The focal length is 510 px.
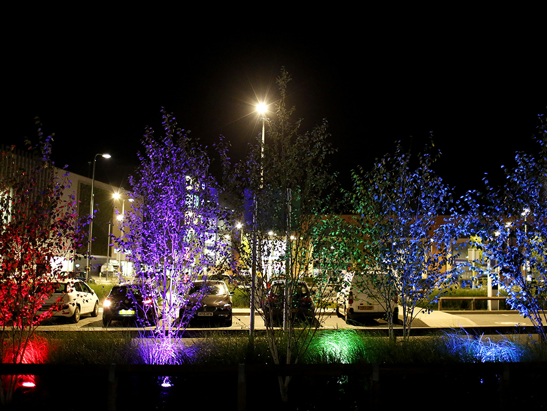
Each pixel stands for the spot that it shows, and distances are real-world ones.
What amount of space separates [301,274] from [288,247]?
1.80 ft

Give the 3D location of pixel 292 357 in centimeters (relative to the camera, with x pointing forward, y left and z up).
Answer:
(843, -32, -249)

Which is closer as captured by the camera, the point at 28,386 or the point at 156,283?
the point at 28,386

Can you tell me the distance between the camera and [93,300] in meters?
19.1

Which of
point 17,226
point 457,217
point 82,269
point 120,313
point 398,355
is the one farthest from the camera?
point 82,269

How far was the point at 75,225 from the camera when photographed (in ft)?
26.9

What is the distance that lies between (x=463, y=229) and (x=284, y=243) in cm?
429

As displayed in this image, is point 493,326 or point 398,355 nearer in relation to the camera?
point 398,355

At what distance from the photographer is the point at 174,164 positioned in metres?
10.6

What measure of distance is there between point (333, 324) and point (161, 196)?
9608 mm

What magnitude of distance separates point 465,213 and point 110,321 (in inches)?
430

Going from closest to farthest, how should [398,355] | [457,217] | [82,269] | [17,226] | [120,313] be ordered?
[17,226], [398,355], [457,217], [120,313], [82,269]

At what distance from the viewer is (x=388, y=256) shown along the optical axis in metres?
11.1

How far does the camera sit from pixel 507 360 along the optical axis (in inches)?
340

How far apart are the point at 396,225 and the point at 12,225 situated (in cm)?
743

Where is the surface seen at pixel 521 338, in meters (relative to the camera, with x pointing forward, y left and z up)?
(10.77, -5.17, -2.76)

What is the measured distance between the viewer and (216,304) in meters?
15.8

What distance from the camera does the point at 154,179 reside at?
35.0 feet

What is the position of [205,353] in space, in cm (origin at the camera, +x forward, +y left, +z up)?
(891, 119, -257)

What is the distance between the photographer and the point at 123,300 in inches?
616

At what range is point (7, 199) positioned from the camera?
738cm

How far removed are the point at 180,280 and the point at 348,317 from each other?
29.3ft
